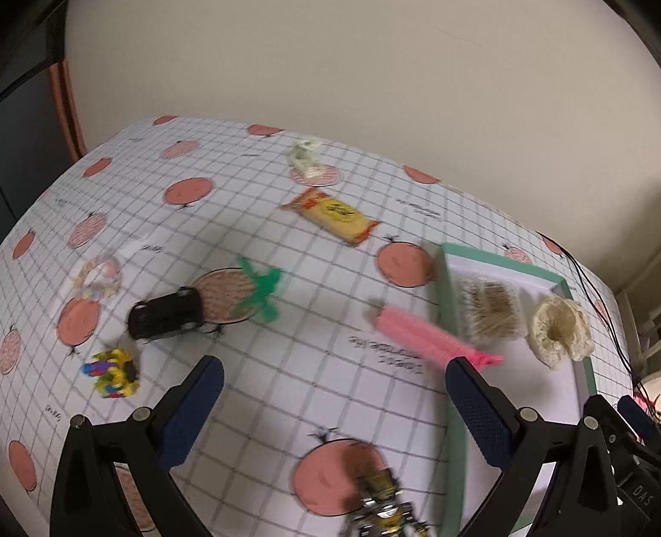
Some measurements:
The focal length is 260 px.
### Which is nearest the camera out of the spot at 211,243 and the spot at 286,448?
The spot at 286,448.

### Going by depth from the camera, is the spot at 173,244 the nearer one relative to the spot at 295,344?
No.

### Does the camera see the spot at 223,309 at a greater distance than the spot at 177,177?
No.

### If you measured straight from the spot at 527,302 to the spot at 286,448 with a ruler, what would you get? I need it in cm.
32.0 centimetres.

